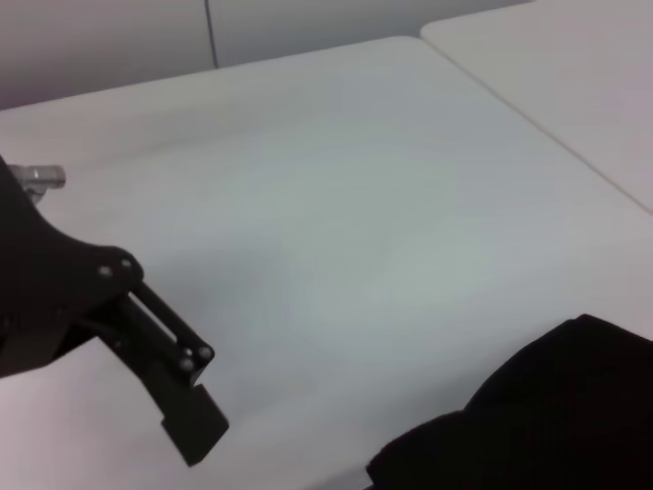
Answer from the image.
<question>Can you tell how far the spot at pixel 166,375 is from the camera? Use cm. Roughly is fine. Leave out the unit.</question>
<answer>21</answer>
<question>How much greater is the camera distance to the spot at pixel 311,64 than to the spot at pixel 449,136? Use cm. Roughly is fine. Leave out the unit.</question>
<answer>10</answer>
<question>Determine whether the spot at pixel 308,324 is located at a distance greater than 75 cm from the camera. Answer yes or no.</question>
<answer>no</answer>
<question>Not the pixel distance, the real one: how far is the spot at pixel 308,324 from the spot at pixel 166,375? Use cm. Roughly is fine. Leave out the unit.</question>
<answer>15</answer>
<question>Distance from camera to the spot at pixel 350,126: does it exceed 100 cm? Answer yes or no.</question>
<answer>no</answer>
<question>Work out whether the spot at pixel 377,282 or the spot at pixel 530,409 is the more distant one.</question>
<answer>spot at pixel 377,282</answer>
